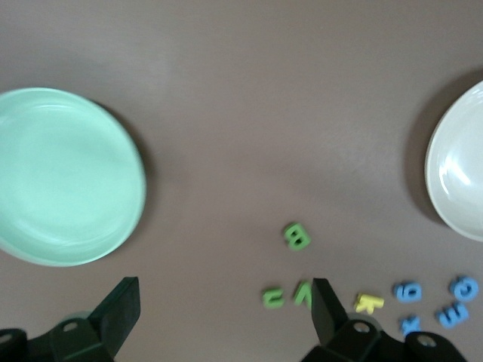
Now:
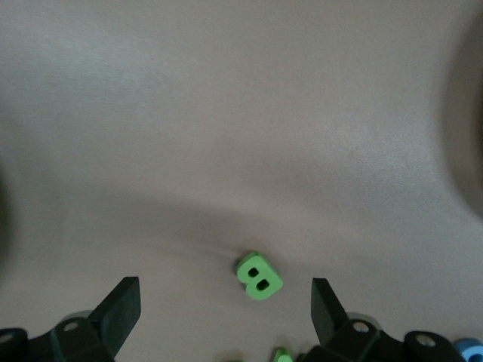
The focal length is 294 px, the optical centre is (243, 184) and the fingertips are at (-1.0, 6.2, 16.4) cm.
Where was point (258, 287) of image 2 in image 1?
[296, 243]
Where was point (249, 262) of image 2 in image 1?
[291, 228]
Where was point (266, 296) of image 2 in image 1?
[300, 248]
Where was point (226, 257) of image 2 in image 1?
[278, 225]
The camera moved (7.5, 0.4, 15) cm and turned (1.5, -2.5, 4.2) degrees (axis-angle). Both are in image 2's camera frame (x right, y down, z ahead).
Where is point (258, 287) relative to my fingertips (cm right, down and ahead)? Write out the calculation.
Match in image 1: (296, 243)
Lens distortion: small
Corrected for the turn = (296, 243) rotated by (-1.5, 2.5, -4.2) degrees = (314, 247)
Parallax in x = 314 - 258 = 56 px
Pixels from centre = 314 - 243 = 71 px
Depth = (focal length · move right - pixels from centre · move ahead) / parallax = (294 · 7.5 - 71 · 15) / 56 = (2205 - 1065) / 56 = 1140 / 56 = 20.4 cm
Right of the camera ≈ 1.0 cm
Down from the camera ≈ 7.3 cm
From the fingertips = (right, down, depth) - fingertips = (1.0, 7.3, 20.4) - (-1.0, 6.2, 16.4) = (2.0, 1.1, 4.0) cm
Would closing now pinch that exact spot? no
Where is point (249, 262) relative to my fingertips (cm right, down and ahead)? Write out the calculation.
Match in image 1: (291, 228)
Lens distortion: small
Corrected for the turn = (291, 228) rotated by (-1.5, 2.5, -4.2) degrees = (308, 232)
Parallax in x = 308 - 249 = 59 px
Pixels from centre = 308 - 243 = 65 px
Depth = (focal length · move right - pixels from centre · move ahead) / parallax = (294 · 7.5 - 65 · 15) / 59 = (2205 - 975) / 59 = 1230 / 59 = 20.8 cm
Right of the camera = (x - centre x) · depth / focal length = (249 - 243) · 20.8 / 294 = 0.4 cm
Down from the camera = (y - centre y) · depth / focal length = (262 - 184) · 20.8 / 294 = 5.5 cm
From the fingertips = (right, down, depth) - fingertips = (0.4, 5.5, 20.8) - (-1.0, 6.2, 16.4) = (1.4, -0.7, 4.4) cm
Would closing now pinch that exact spot? no
